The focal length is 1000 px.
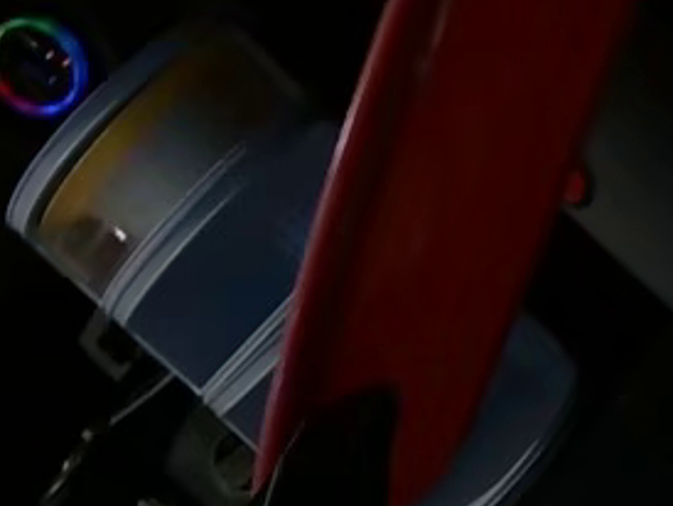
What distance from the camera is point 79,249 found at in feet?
2.371

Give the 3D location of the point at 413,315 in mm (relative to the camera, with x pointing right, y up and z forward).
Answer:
(12, -9, 147)

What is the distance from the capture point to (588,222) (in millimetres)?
541

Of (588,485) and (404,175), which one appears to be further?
(588,485)

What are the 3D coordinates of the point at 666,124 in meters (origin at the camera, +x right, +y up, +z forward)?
(0.169, 0.067, 0.491)

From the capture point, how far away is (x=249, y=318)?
0.687 meters

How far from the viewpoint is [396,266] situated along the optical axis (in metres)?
0.139

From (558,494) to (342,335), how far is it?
539 millimetres

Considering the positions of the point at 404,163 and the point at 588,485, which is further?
the point at 588,485

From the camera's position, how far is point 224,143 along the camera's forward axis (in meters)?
0.686

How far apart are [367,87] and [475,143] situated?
0.025m

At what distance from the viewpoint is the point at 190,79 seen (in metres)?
0.692

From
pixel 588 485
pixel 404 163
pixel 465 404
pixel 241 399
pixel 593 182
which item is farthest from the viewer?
pixel 241 399

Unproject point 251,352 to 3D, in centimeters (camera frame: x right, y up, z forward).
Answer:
(-5.6, -6.7, 69.3)

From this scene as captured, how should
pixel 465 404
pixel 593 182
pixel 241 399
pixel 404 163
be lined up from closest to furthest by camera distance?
pixel 404 163 < pixel 465 404 < pixel 593 182 < pixel 241 399

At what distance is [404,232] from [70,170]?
0.590m

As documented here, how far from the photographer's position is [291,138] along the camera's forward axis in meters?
0.698

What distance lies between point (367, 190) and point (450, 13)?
0.085ft

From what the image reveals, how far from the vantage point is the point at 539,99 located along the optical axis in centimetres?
15.5

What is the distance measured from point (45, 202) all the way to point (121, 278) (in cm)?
7.4

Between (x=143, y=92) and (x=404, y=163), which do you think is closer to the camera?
(x=404, y=163)

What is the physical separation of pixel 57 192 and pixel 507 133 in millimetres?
595

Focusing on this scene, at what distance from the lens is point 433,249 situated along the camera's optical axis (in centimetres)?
14.5
